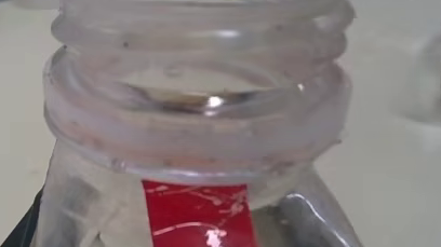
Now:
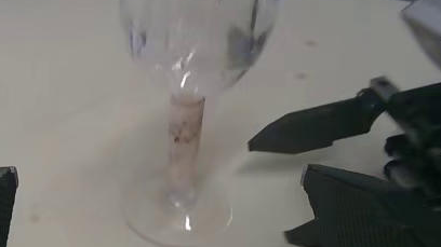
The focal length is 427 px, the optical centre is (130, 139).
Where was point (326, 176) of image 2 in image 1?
on the gripper
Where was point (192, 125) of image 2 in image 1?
moved
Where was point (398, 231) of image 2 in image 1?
on the gripper
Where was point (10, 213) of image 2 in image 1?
on the gripper
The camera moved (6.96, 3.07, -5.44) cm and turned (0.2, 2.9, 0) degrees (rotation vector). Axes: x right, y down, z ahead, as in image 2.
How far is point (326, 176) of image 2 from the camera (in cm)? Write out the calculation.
Match in image 1: it moves with the camera, so can't triangulate
Depth by eye ≈ 9.4 cm
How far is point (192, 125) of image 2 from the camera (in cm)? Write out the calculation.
Match in image 1: it moved, so can't triangulate
Depth by eye ≈ 21.3 cm
